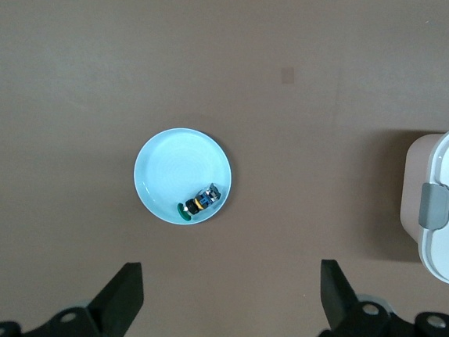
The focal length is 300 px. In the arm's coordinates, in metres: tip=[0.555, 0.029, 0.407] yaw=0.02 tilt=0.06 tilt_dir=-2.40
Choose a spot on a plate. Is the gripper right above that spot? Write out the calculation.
Plate: pixel (180, 161)
Going straight down, the gripper lands at: (257, 157)
Offset right in the picture: about -0.148 m
Offset up in the picture: about -0.005 m
Picture right, in the arm's axes = (cos(yaw), sin(yaw)) = (cos(0.02), sin(0.02)) = (1.000, 0.020)
Picture up, in the arm's axes = (-sin(yaw), cos(yaw)) = (-0.020, 1.000)
Move = offset right * picture right + offset up * picture up = -0.148 * (1.000, 0.020) + (-0.005) * (-0.020, 1.000) = (-0.148, -0.008) m
New position = tip + move = (0.555, 0.029) + (-0.148, -0.008) = (0.407, 0.021) m
Distance to move = sqrt((-0.148)^2 + (-0.008)^2) = 0.148 m
Lined up (within 0.02 m)? 0.148 >= 0.02, so no
